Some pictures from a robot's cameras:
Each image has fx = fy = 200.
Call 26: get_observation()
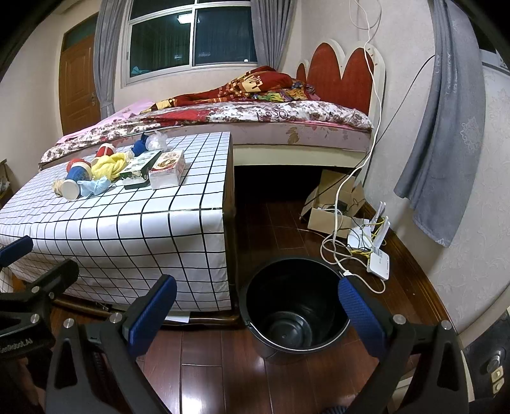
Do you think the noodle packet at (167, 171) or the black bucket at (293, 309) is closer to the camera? noodle packet
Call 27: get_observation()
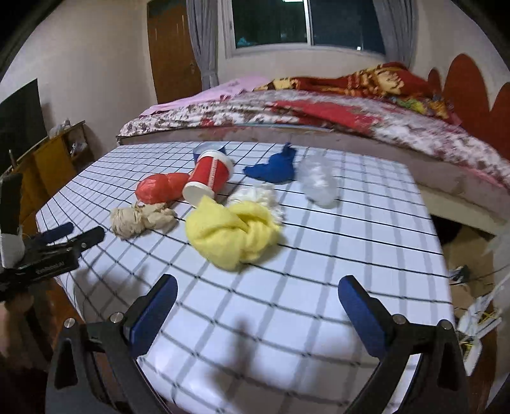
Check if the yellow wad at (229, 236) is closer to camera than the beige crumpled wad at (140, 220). yes
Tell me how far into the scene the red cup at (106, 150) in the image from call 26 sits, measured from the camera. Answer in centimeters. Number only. 41.5
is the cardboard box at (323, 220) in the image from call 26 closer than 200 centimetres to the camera yes
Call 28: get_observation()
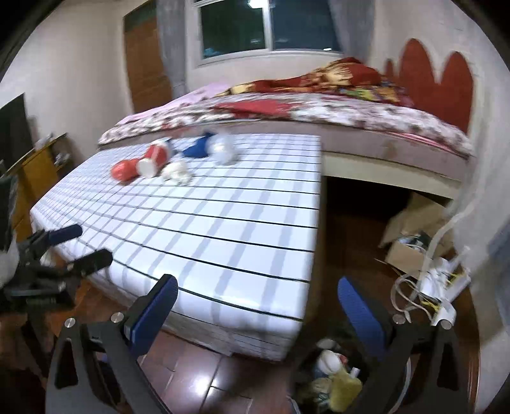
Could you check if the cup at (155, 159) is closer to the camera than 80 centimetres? yes
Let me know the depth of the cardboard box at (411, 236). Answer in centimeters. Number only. 68.8
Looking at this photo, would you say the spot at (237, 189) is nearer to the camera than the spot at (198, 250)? no
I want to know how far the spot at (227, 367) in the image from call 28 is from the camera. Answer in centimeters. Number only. 44.2
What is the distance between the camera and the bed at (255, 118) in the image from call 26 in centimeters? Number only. 72.4
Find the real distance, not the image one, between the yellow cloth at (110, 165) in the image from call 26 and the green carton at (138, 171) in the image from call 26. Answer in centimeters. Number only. 12.5
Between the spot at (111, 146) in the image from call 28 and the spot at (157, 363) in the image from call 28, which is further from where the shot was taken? spot at (111, 146) in the image from call 28
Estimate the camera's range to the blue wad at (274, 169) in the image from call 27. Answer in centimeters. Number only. 33.1
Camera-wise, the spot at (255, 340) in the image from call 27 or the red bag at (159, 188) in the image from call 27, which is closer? spot at (255, 340) in the image from call 27
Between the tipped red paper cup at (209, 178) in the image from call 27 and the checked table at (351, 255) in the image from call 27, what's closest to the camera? checked table
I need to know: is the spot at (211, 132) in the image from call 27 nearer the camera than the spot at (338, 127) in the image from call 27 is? no
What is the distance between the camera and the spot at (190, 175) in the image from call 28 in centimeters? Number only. 37.9
